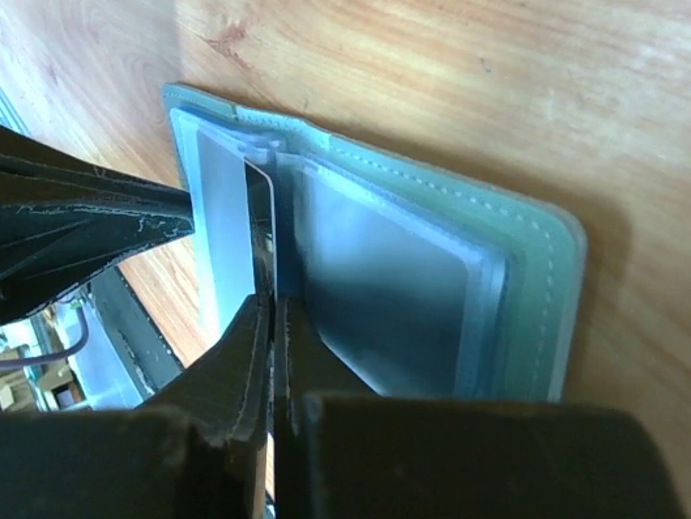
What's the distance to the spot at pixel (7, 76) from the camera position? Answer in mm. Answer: 523 millimeters
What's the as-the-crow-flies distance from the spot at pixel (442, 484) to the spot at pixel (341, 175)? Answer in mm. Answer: 95 millimeters
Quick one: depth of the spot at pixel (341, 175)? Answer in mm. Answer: 122 millimeters
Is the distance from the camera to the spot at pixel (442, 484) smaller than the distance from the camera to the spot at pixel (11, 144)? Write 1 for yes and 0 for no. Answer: 1
